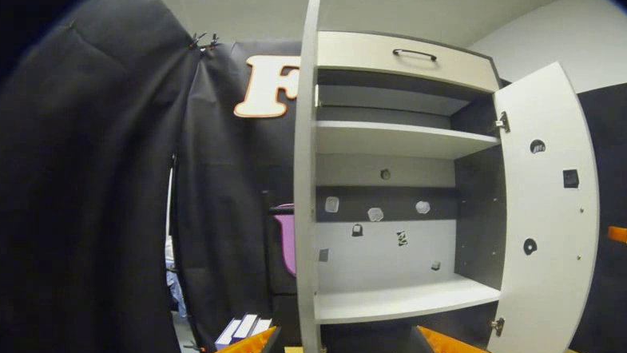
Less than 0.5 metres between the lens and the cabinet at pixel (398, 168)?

no

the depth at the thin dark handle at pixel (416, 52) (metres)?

0.527 metres

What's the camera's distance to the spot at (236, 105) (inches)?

33.4 inches

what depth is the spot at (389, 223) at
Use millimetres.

736 millimetres

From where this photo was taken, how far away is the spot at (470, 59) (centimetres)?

53.3 centimetres

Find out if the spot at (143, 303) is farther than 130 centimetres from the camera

no

